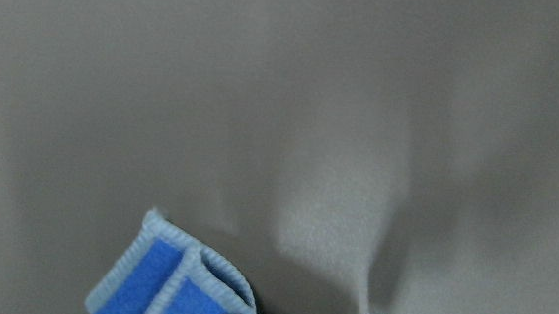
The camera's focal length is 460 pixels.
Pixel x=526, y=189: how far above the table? ~0.0 inches.
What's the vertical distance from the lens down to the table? ~5.8 inches.
